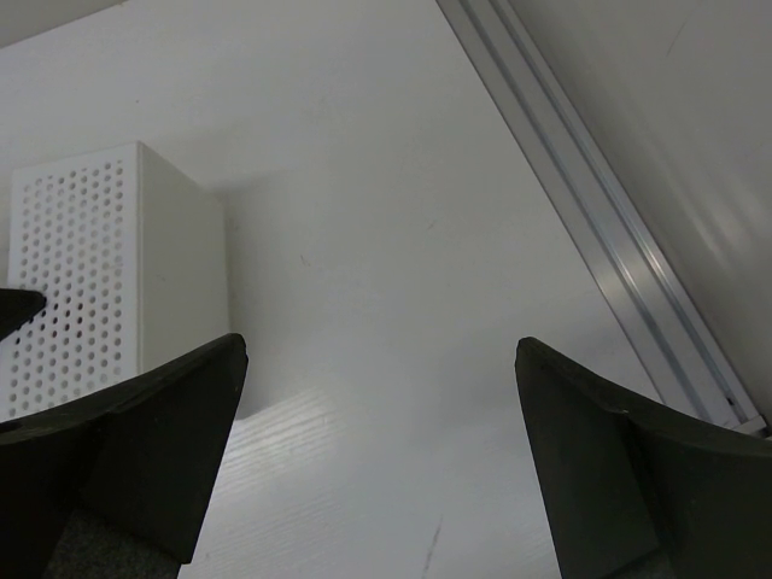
If we only count the gripper's forward direction, how far is the box at (107, 264) from the fingertips? Report lengths in inches. Just the number.

5.0

Am I to the right of the box at (107, 264), meaning I should slide left?

Yes.

